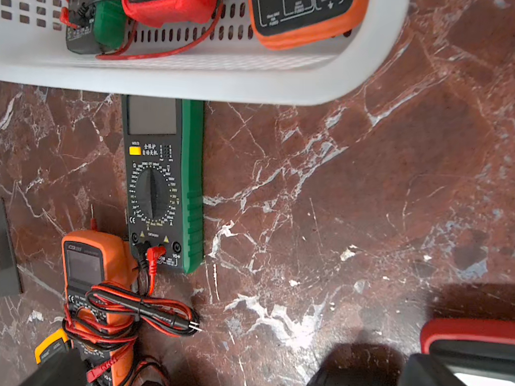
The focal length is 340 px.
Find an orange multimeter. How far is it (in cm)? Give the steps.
Position in the image: (98, 260)
Opposite edges: (64, 319), (132, 317)
Size in pixels = sqrt((132 - 64)^2 + (319 - 317)^2) = 68 px
True size: about 7.5 cm
Depth = focal length * true size / size in pixels = 340 * 7.5 / 68 = 37.5 cm
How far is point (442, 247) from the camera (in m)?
0.21
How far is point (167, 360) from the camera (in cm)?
36.4
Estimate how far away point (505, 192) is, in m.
0.20
